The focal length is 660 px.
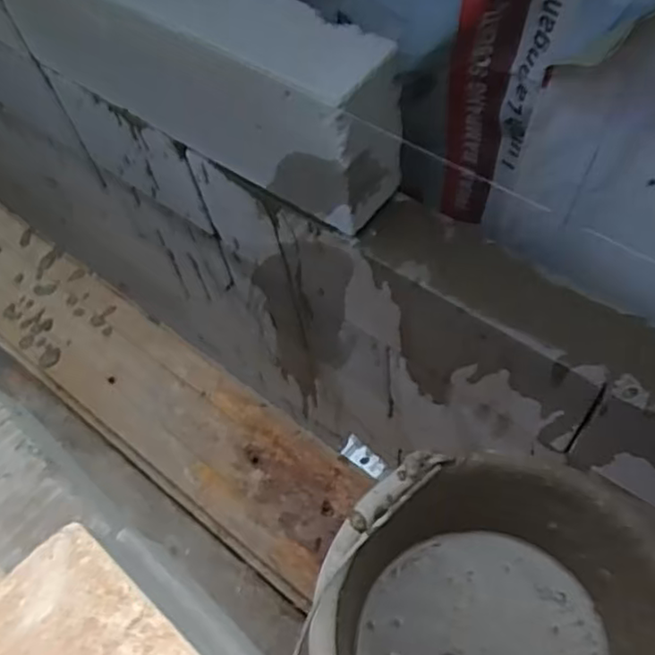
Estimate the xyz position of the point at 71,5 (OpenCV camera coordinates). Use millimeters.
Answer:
(-284, -358, 735)

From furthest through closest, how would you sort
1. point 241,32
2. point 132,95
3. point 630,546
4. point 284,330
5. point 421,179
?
point 284,330
point 421,179
point 132,95
point 241,32
point 630,546

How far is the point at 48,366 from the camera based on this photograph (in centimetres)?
71.3

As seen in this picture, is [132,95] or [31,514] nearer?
[31,514]

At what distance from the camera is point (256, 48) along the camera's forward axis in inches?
25.02

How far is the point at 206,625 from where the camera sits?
0.459m

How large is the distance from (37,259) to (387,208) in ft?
1.392

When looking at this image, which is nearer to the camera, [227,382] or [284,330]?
[227,382]

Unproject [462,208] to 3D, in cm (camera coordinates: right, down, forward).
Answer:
(19.5, -17.3, 94.0)

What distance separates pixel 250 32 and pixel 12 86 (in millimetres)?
690

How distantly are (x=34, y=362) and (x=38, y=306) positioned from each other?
0.080 metres

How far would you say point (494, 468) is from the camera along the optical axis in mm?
462

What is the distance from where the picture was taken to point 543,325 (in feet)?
2.274

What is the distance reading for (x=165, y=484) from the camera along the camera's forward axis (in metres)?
0.632

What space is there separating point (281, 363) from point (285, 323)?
0.188m

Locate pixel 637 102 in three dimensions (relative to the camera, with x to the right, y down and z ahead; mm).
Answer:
(312, -226, 649)

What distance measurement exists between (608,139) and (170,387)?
0.532m

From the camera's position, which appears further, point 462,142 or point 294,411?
point 294,411

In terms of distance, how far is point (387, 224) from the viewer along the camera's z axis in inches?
30.51

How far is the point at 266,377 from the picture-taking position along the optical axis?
1.585 metres

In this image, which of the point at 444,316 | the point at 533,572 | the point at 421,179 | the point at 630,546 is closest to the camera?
the point at 630,546

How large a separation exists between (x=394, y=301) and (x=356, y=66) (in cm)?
29.3

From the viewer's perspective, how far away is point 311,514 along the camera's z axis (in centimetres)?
61.4
